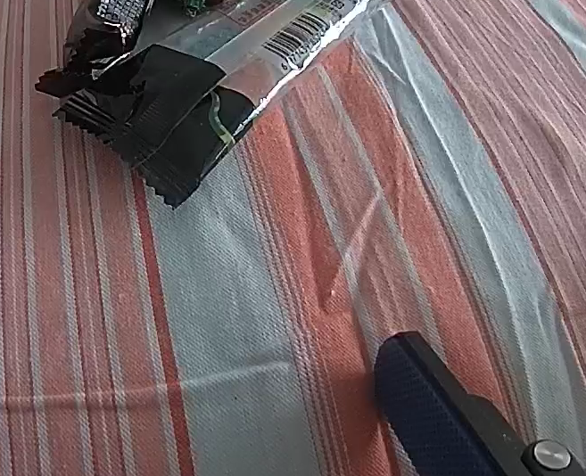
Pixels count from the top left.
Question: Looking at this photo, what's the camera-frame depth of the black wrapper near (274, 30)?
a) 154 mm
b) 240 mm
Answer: a

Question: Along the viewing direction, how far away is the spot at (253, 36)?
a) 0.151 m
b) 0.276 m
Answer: a

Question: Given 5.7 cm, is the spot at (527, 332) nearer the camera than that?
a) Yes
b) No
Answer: b

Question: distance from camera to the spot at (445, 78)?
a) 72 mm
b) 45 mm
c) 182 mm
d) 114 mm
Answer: c

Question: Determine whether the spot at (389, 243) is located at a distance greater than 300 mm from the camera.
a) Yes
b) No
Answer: b

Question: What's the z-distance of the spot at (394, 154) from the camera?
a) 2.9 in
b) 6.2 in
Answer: b

